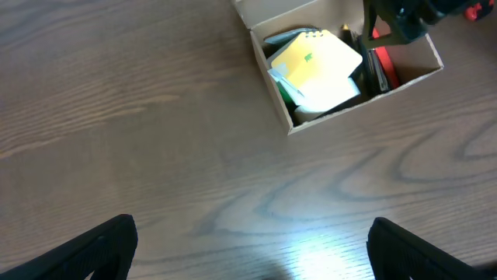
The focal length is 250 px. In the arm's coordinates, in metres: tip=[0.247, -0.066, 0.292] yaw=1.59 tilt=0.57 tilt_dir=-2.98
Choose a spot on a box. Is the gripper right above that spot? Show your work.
Box: pixel (272, 16)
Where the gripper would land: (266, 182)
Gap right in the image ≈ 0.010 m
Gap up in the image ≈ 0.211 m
Image right, in the arm's axes = (cos(yaw), sin(yaw)) = (cos(1.59), sin(1.59)) = (-0.019, 1.000)
Image up, in the arm's axes = (-sin(yaw), cos(yaw)) = (-1.000, -0.019)
Move = gap right × image right + gap up × image up = 0.010 × (-0.019, 1.000) + 0.211 × (-1.000, -0.019) = (-0.211, 0.006) m
Goal = tip + move = (0.247, -0.066) + (-0.211, 0.006) = (0.036, -0.060) m
Distance to move = √((-0.211)² + 0.006²) = 0.211 m
Lined up (within 0.02 m)? 0.211 ≥ 0.02, so no
